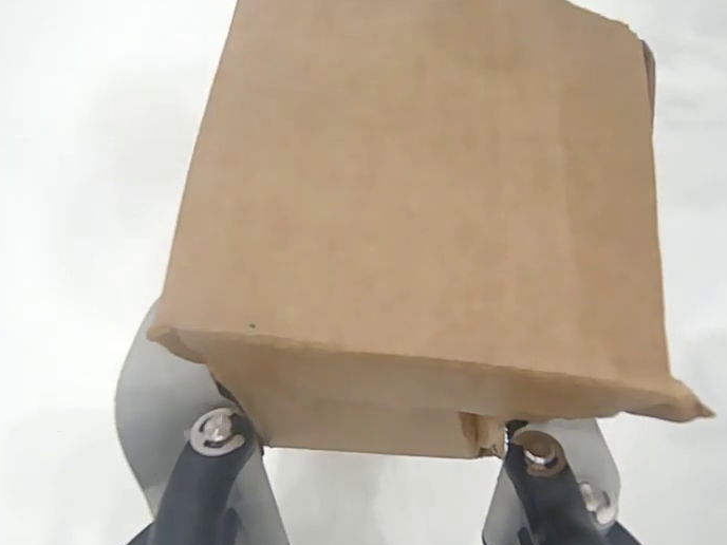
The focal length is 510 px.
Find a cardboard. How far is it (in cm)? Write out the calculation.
Pixel: (414, 245)
Endpoints: (183, 196), (656, 235)
Apparent size = √((656 - 183)² + (235 - 196)²) = 475 px
True size ≈ 7.4 cm
Distance from the camera = focal length · true size / apparent size = 510 · 7.4 / 475 = 7.9 cm
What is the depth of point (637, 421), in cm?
21.8
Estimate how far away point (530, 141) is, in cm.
8.4
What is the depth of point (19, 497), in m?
0.19
